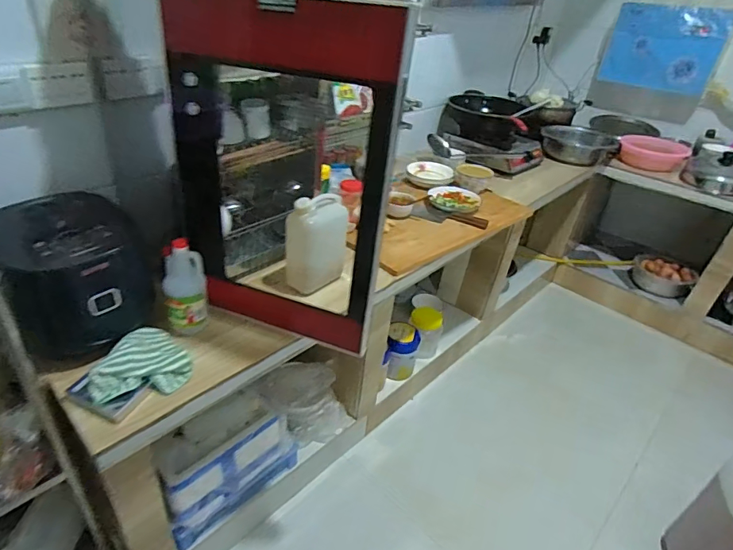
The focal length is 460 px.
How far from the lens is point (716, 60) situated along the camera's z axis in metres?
2.06

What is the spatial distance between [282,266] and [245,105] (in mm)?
403

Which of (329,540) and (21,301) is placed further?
(329,540)

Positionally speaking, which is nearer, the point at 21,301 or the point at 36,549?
the point at 21,301

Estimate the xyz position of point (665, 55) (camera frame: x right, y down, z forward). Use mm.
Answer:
(1304, -968, 2157)

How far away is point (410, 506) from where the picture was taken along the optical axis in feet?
4.69

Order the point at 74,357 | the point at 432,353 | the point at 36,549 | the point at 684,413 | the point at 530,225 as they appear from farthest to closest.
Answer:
1. the point at 530,225
2. the point at 684,413
3. the point at 432,353
4. the point at 36,549
5. the point at 74,357

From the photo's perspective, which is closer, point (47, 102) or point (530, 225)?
point (47, 102)

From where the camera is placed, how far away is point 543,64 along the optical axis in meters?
2.31

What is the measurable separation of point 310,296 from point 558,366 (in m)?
1.46

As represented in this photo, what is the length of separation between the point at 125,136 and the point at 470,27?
5.453 feet

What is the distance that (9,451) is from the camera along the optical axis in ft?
2.58

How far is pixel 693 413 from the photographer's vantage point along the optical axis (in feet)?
6.37

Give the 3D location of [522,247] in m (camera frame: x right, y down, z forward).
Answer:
(0.777, -0.138, 2.386)

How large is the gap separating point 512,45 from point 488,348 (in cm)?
140.7

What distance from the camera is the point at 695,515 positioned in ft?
4.19

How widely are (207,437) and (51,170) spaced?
0.73m

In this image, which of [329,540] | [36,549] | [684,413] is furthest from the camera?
[684,413]

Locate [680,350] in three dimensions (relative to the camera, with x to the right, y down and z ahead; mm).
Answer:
(1260, 304, 1990)

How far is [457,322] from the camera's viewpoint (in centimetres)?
192.0

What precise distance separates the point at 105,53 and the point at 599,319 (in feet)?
6.79

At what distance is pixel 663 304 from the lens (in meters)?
2.20

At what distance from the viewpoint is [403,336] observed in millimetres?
1565
